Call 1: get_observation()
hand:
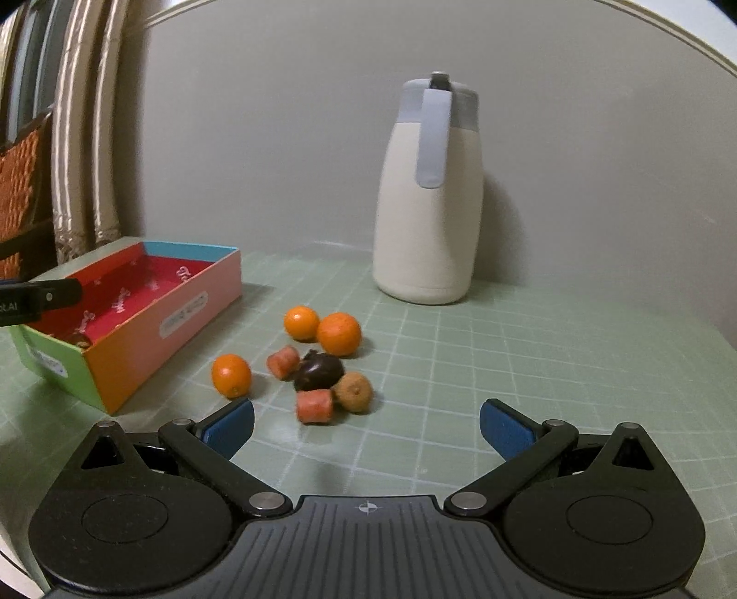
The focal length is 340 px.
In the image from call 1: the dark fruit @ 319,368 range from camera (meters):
0.235
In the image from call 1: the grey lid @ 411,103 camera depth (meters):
0.332
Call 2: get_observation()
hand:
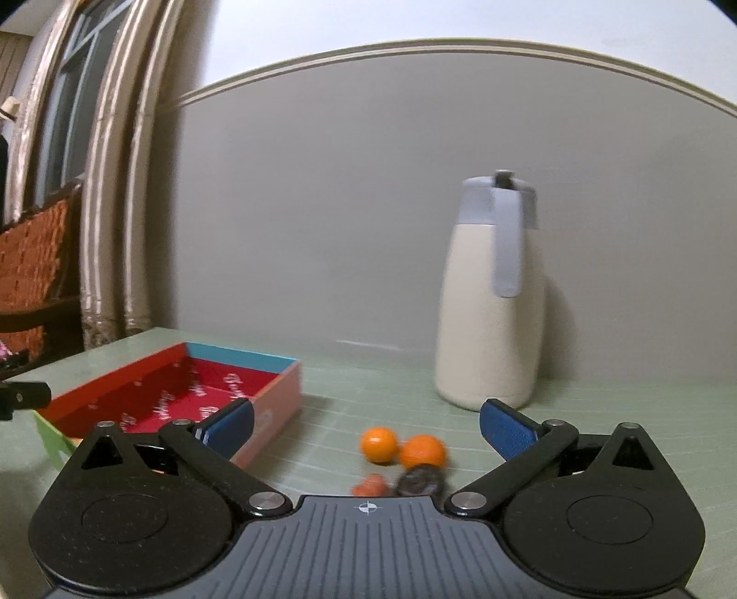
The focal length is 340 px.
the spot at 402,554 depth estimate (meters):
0.044
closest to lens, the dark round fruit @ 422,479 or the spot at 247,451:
dark round fruit @ 422,479
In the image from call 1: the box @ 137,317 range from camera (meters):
0.223
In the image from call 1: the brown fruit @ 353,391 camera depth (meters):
0.234
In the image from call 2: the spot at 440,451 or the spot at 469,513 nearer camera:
spot at 469,513
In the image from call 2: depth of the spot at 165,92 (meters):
0.635
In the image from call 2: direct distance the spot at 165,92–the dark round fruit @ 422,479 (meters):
0.984
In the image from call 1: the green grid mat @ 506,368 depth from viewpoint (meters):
0.301
